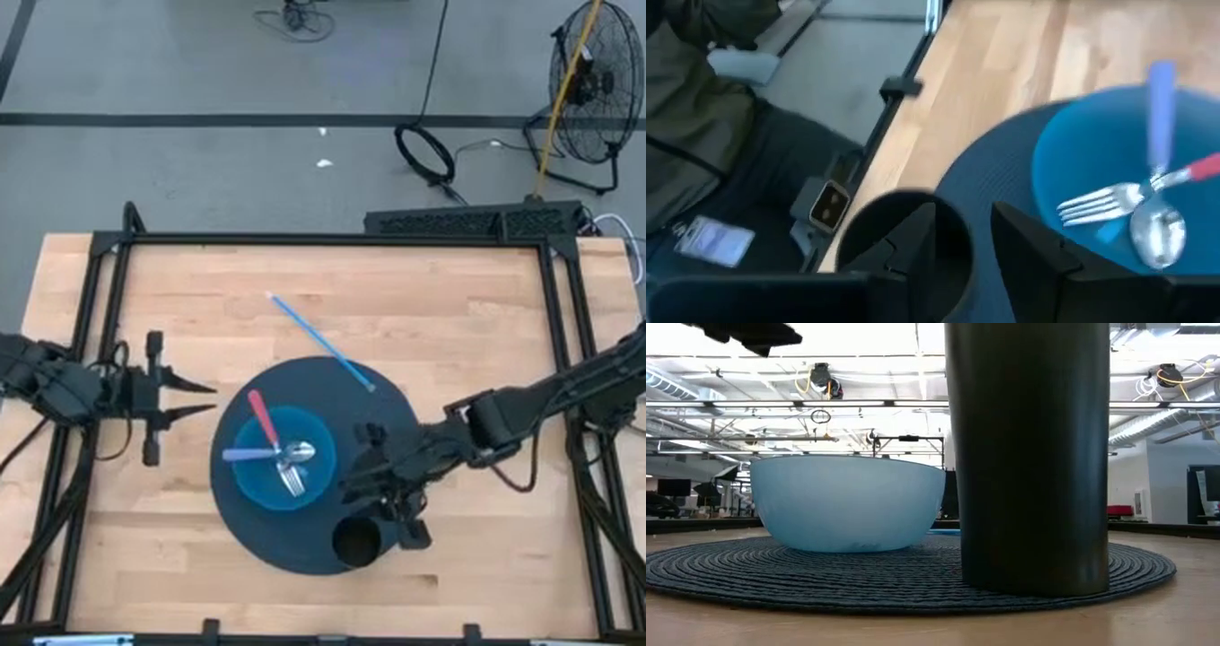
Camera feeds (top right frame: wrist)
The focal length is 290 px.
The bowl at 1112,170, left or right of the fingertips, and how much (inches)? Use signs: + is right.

6.3

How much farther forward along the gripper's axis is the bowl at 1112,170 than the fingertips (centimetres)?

15.9

